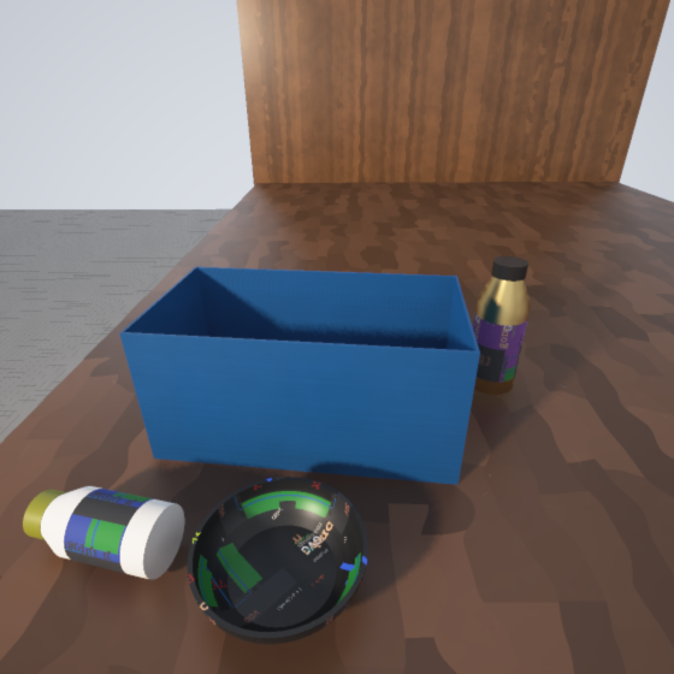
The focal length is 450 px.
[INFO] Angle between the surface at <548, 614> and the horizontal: 0 degrees
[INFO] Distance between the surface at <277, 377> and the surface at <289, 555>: 11.5 centimetres
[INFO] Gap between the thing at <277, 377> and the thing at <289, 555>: 3.8 centimetres
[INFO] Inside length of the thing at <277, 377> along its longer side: 24.2 centimetres
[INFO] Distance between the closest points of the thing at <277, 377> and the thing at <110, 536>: 5.9 centimetres
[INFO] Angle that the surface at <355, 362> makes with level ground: 90 degrees
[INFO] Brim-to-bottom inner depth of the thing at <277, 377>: 11.6 centimetres
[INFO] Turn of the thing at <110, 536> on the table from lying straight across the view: 14 degrees
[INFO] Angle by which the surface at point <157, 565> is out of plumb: 0 degrees
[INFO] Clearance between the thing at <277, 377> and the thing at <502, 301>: 2.4 centimetres
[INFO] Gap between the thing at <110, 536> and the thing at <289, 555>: 2.1 centimetres
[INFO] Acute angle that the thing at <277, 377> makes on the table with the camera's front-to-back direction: 83 degrees
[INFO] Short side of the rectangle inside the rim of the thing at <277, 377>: 13.2 centimetres
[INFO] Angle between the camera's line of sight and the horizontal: 29 degrees
